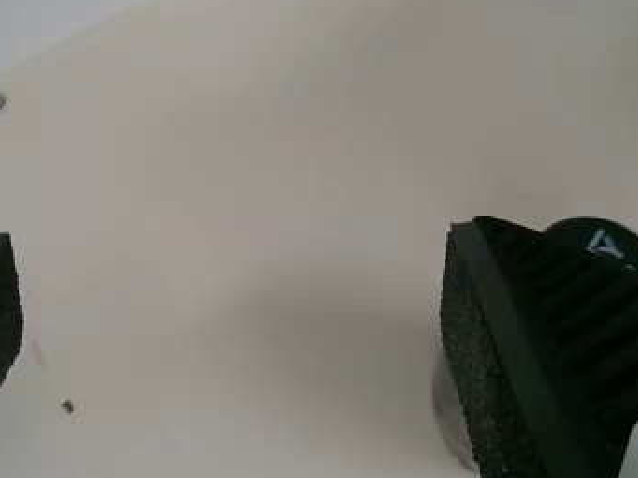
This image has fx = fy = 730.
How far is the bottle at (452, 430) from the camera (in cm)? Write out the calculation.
Physical span ≈ 4.8 cm
Endpoints: (434, 364), (463, 466)
Span in pixels = √((463 - 434)² + (466 - 364)²) = 106 px
Distance = focal length · physical span / span in pixels = 730 · 4.8 / 106 = 33.1 cm
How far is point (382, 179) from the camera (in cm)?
41.4
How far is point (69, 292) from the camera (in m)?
0.396
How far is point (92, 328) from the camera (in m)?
0.385
